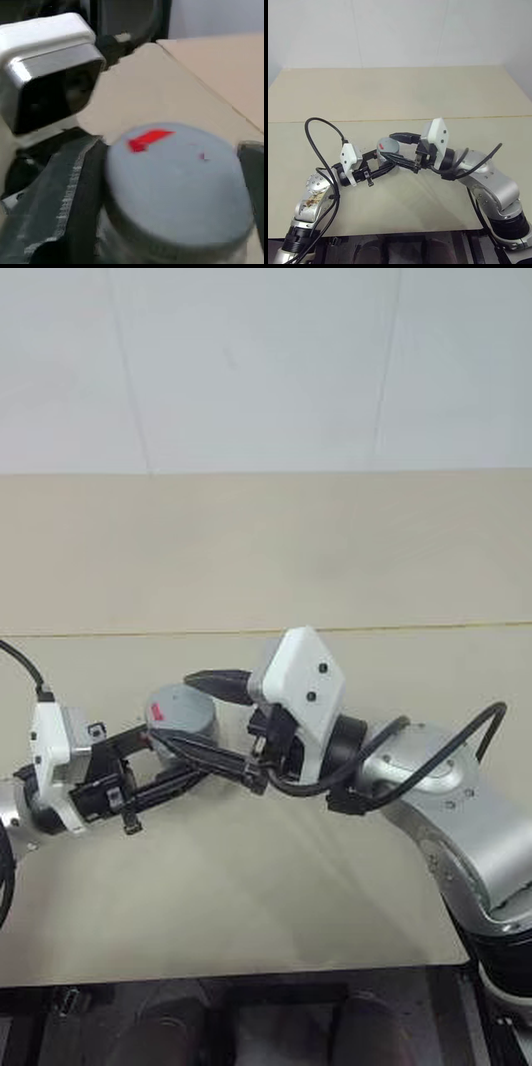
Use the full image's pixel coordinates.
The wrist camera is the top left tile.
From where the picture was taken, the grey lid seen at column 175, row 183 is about 9.9 cm away.
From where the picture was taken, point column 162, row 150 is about 11.0 cm away.
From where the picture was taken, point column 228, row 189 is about 10.0 cm away.
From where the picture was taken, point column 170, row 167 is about 10.3 cm away.
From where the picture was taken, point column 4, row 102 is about 14.1 cm away.
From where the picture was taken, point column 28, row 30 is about 13.5 cm away.
